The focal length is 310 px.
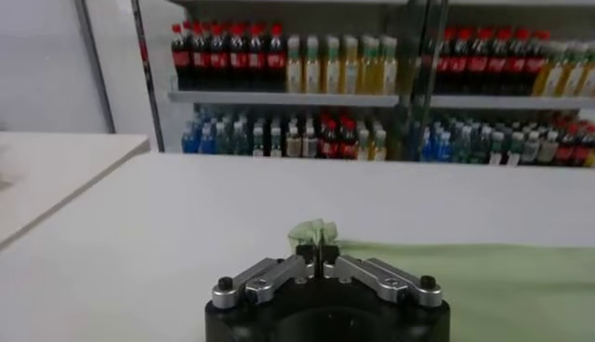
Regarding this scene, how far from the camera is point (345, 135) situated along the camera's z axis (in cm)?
123.9

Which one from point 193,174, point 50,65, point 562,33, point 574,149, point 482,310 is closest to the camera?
point 482,310

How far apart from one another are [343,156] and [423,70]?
0.437m

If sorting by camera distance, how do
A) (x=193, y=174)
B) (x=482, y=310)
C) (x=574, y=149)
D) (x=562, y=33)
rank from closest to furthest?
(x=482, y=310) < (x=193, y=174) < (x=574, y=149) < (x=562, y=33)

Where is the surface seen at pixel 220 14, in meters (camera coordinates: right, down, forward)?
(-0.342, -0.718, 1.357)

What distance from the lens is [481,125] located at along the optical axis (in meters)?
1.337

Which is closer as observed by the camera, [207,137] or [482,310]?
[482,310]

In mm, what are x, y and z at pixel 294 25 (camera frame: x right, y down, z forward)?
(-15, -672, 1367)

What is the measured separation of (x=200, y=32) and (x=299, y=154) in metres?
0.599

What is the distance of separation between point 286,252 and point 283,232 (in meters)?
0.027

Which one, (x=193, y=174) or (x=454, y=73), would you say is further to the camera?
(x=454, y=73)

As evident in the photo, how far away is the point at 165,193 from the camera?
13.64 inches

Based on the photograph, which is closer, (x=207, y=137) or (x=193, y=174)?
(x=193, y=174)

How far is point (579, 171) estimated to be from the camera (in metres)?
0.420

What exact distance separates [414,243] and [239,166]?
24.0 cm

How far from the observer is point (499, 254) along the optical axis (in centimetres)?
26.6

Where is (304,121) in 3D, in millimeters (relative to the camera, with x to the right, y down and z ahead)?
(31, -243, 1369)

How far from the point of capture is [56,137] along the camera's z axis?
502 mm

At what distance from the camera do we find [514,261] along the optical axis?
0.847 feet

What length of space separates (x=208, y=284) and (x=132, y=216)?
0.132 m

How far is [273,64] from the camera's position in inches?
45.05

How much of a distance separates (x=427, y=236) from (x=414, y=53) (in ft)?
3.063

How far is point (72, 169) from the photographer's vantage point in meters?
0.394
